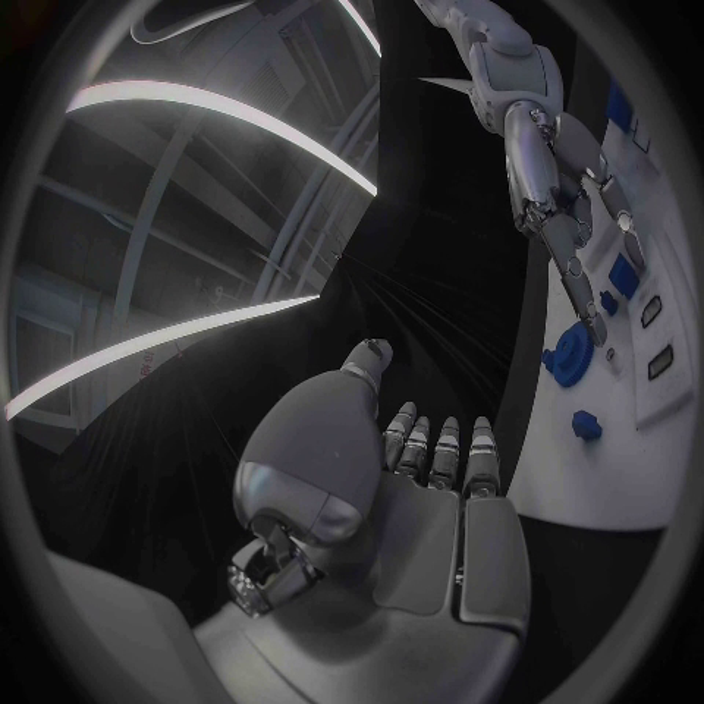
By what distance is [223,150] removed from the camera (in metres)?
1.461

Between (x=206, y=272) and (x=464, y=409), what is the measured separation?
110.87 inches

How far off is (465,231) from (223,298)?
2.743m

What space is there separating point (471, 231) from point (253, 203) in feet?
7.780

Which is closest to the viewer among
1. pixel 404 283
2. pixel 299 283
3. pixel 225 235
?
pixel 404 283

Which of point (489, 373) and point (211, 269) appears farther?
point (211, 269)

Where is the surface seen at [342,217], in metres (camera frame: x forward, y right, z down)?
(2.759, -0.191, -1.610)

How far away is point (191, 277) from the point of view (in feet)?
6.266

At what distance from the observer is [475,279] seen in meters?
1.076

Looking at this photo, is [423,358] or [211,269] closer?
[423,358]

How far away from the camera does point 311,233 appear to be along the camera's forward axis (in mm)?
2664

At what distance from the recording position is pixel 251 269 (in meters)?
2.422

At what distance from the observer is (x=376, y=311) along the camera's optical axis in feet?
3.935

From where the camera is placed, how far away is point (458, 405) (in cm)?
86.1

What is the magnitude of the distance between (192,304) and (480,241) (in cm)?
302.6

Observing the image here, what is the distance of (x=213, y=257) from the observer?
1945 millimetres

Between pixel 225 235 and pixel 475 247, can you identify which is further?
pixel 225 235

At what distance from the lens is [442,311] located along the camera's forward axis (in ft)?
3.625

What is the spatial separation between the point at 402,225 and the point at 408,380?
3.248 ft

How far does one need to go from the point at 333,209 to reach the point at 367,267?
181.9 centimetres

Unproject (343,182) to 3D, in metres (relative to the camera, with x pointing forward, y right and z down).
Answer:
(2.654, -0.173, -2.065)

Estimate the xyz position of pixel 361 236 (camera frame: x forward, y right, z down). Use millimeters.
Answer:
(1529, 50, -748)

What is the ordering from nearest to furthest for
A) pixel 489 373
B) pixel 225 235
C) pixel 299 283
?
pixel 489 373 → pixel 225 235 → pixel 299 283
